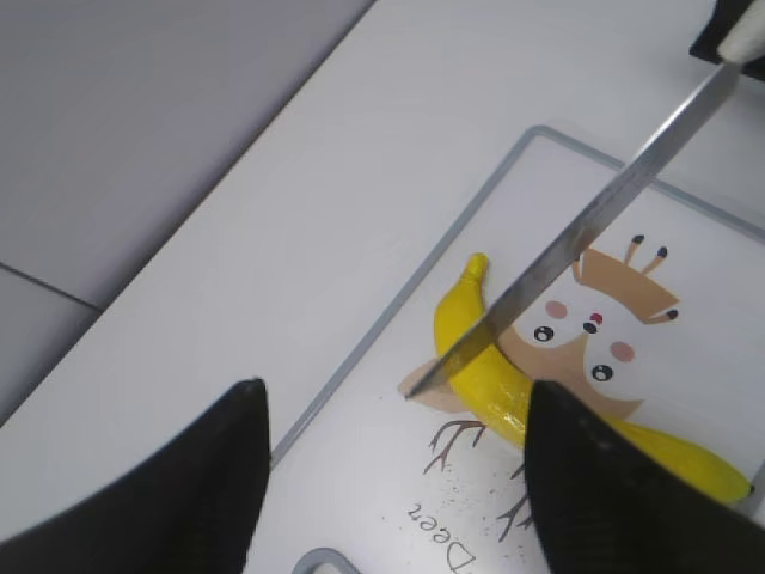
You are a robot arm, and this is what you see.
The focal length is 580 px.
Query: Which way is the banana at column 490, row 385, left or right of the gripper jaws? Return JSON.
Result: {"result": "right"}
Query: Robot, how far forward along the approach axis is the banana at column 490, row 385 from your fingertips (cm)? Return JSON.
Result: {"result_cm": 17.8}
